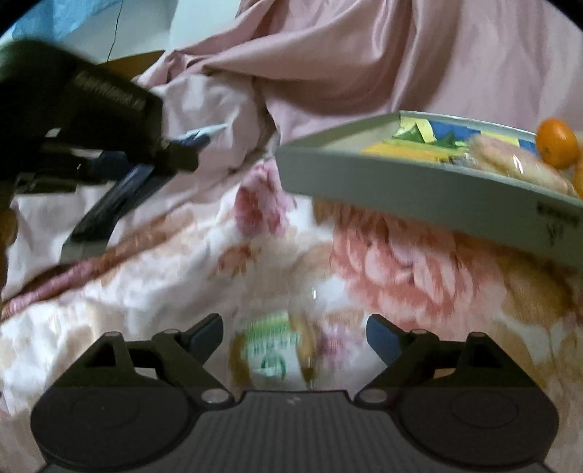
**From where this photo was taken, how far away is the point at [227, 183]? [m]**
Roughly 0.371 meters

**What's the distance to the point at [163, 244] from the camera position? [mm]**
Roughly 298 millimeters

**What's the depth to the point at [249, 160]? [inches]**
Roughly 15.8 inches

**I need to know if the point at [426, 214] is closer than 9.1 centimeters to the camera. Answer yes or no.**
No

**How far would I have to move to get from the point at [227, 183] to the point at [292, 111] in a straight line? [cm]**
Roughly 14.1 centimeters

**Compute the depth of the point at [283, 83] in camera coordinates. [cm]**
Roughly 33.3 centimeters

